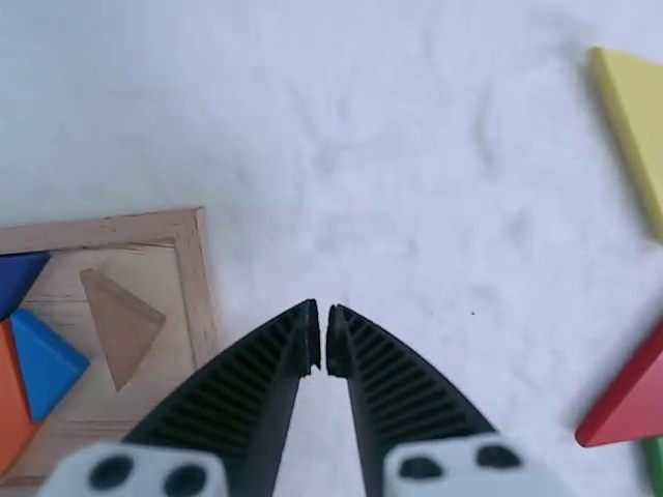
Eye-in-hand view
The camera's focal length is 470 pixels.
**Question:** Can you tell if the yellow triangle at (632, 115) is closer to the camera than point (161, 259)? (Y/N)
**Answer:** Y.

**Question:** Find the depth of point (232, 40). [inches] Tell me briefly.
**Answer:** Point (232, 40) is at a depth of 6.1 inches.

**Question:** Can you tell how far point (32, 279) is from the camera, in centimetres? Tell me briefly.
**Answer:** Seen from the camera, point (32, 279) lies at a depth of 18.0 centimetres.

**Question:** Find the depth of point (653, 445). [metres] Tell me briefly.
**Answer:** Point (653, 445) is at a depth of 0.166 metres.

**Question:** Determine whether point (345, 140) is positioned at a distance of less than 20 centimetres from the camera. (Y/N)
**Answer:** Y.

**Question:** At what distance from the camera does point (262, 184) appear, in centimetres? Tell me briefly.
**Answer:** From where the picture was taken, point (262, 184) is about 16.4 centimetres away.

